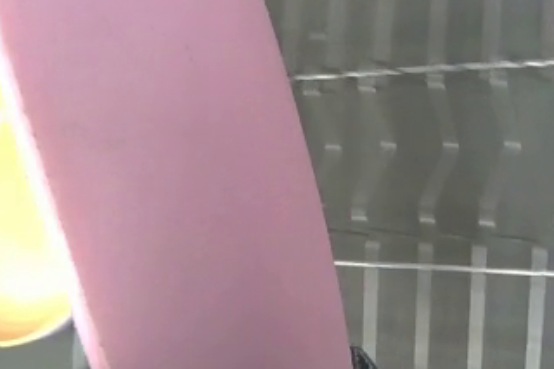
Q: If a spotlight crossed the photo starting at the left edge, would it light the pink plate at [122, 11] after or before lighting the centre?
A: before
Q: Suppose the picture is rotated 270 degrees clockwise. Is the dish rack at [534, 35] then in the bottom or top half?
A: top
